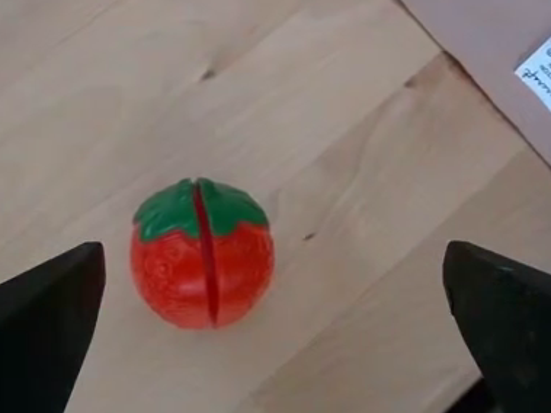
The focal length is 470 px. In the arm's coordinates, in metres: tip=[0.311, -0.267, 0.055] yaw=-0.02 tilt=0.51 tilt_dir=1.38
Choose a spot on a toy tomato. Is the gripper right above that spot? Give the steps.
Toy tomato: pixel (202, 256)
Spot straight below the gripper: (248, 260)
Offset right in the picture ≈ -0.013 m
Offset up in the picture ≈ 0.001 m
Picture right, in the arm's axes = (cos(yaw), sin(yaw)) = (cos(-0.02), sin(-0.02)) = (1.000, -0.020)
Picture up, in the arm's axes = (-sin(yaw), cos(yaw)) = (0.020, 1.000)
Move = offset right · picture right + offset up · picture up = -0.013 · (1.000, -0.020) + 0.001 · (0.020, 1.000) = (-0.013, 0.001) m
New position = tip + move = (0.311, -0.267) + (-0.013, 0.001) = (0.298, -0.266) m
Length of the move = √((-0.013)² + 0.001²) = 0.013 m
Lined up (within 0.02 m)? 0.013 < 0.02, so yes
